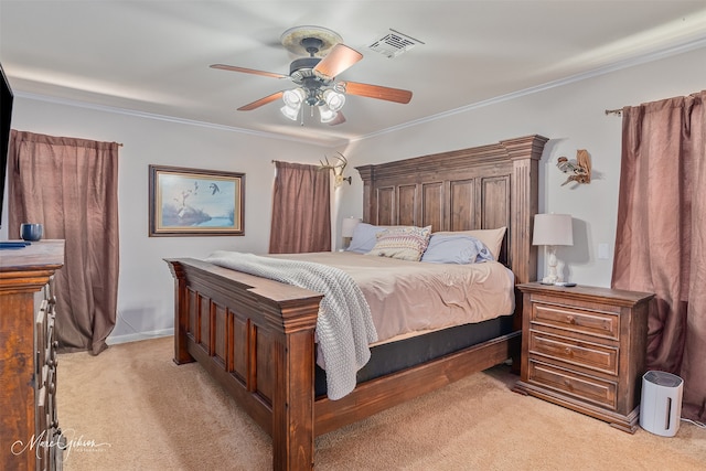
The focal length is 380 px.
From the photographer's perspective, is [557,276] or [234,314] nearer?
[234,314]

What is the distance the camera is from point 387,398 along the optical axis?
221cm

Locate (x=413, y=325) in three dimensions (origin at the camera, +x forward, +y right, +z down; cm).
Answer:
(233, 37, 56)

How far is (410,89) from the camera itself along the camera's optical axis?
134 inches

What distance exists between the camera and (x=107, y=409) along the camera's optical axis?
253cm

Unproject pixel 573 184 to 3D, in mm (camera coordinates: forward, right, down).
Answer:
(3107, 1812, -418)

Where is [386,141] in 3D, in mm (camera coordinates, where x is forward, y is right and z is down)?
(4867, 434, -1209)

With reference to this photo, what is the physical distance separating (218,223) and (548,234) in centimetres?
362

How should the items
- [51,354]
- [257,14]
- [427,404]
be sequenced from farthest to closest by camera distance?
[427,404] > [257,14] > [51,354]

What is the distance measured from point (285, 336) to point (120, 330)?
3.30 metres

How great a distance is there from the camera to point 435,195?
4082 mm

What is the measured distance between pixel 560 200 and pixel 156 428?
3422 millimetres

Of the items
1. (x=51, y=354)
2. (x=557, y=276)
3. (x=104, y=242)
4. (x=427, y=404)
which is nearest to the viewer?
(x=51, y=354)

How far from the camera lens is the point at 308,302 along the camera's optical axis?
167 centimetres

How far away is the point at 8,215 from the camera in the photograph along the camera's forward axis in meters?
3.44

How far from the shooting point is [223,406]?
2.56m

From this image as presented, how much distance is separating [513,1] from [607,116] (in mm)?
1409

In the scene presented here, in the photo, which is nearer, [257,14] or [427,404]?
[257,14]

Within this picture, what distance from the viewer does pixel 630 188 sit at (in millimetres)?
2736

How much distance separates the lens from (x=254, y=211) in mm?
4938

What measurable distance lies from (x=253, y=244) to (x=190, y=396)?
2.46 meters

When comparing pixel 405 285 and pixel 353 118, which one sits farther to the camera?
pixel 353 118

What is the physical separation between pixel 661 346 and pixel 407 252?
1972mm
